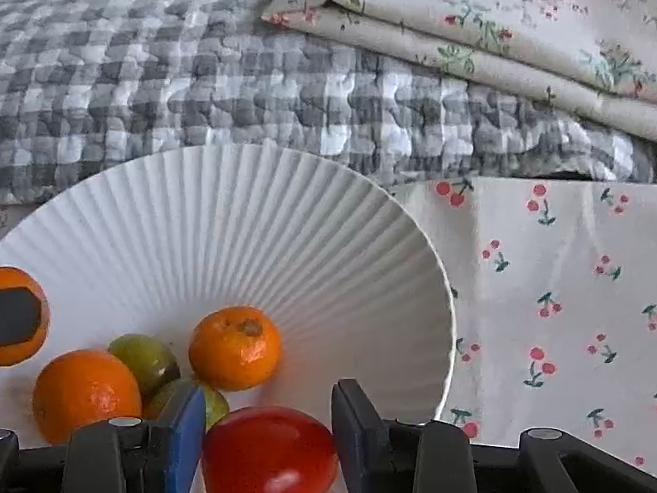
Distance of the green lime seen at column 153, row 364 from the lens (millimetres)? roughly 226 millimetres
